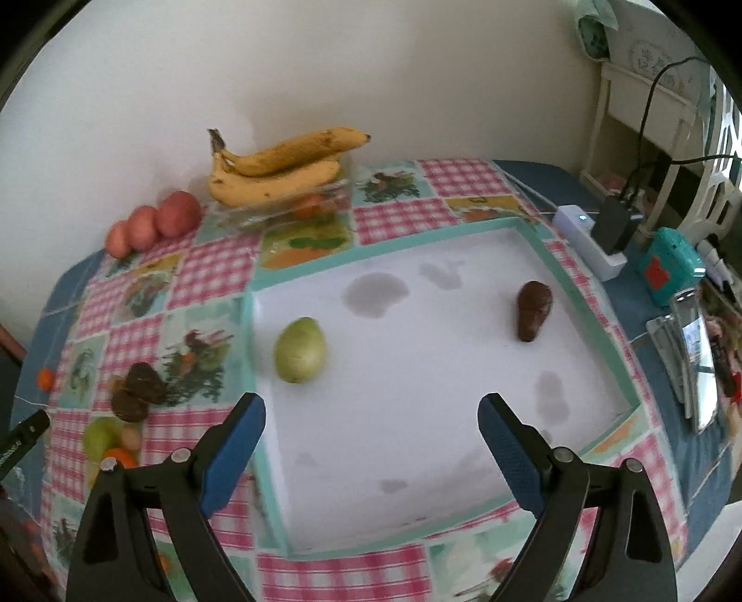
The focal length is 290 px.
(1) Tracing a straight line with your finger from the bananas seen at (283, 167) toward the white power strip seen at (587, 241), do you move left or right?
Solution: right
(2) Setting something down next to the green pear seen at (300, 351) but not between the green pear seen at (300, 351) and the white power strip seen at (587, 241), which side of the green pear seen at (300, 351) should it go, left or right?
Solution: left
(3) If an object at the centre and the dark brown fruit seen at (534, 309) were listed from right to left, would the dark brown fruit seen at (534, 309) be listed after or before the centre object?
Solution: before
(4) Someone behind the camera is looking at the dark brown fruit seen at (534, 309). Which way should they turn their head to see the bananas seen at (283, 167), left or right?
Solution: left
